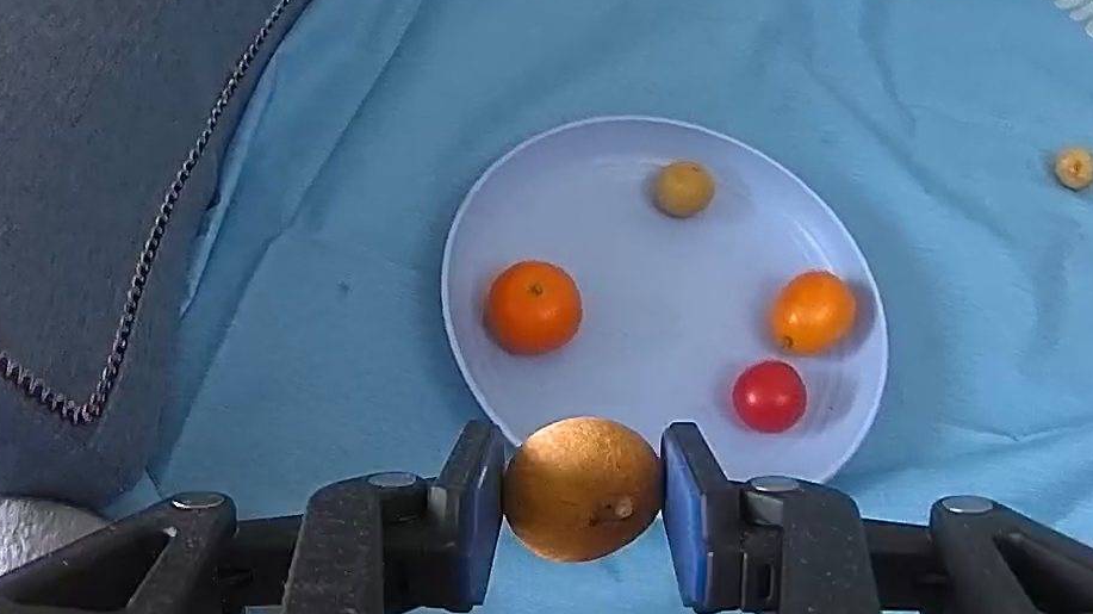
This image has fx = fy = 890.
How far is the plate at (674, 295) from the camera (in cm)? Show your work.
True size ≈ 19.4 cm
Opposite edges: (442, 259), (884, 326)
Size in the image = sqrt((884 - 442)^2 + (326 - 259)^2) = 447 px
Distance = focal length * true size / size in the image = 890 * 19.4 / 447 = 38.6 cm
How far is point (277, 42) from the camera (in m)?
0.407
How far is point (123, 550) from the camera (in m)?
0.080
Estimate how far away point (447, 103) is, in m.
0.427
